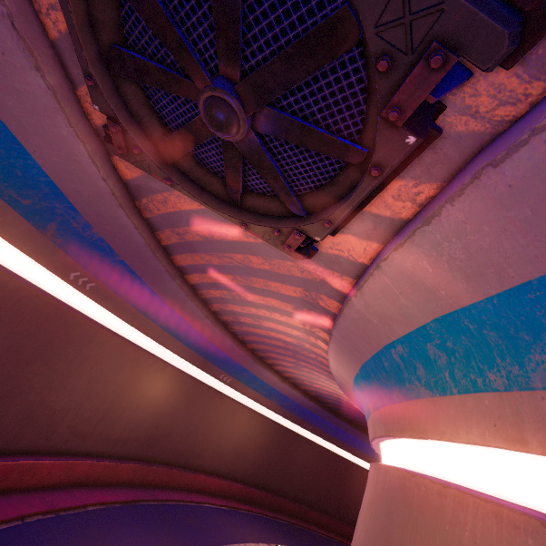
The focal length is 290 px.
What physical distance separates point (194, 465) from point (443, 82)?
95.4 ft

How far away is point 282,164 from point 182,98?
2.22 m

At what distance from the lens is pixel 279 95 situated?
4.66 m

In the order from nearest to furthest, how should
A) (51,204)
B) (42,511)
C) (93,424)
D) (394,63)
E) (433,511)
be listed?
(394,63)
(433,511)
(51,204)
(42,511)
(93,424)

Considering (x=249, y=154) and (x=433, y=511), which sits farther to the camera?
(x=433, y=511)

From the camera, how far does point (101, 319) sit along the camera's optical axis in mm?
15284

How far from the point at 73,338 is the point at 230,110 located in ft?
45.5

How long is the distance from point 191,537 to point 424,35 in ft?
75.9

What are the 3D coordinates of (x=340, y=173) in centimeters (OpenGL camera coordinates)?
(126, 185, -549)

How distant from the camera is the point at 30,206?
9194 millimetres

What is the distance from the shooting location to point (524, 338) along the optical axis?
179 inches

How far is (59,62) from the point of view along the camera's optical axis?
6.16 m

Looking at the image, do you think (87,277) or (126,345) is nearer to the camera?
(87,277)

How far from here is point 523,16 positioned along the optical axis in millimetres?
2751

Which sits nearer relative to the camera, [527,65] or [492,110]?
[527,65]

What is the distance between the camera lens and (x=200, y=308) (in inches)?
679

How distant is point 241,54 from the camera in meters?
4.38

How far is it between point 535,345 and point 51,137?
10958mm

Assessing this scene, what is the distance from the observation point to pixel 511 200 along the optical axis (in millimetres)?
3797

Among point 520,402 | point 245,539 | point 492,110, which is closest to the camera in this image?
point 492,110

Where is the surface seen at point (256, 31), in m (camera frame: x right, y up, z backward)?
(-0.23, 3.32, -4.08)

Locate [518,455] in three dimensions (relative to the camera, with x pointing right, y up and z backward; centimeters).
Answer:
(431, -322, -505)

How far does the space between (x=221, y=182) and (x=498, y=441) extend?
24.8 ft
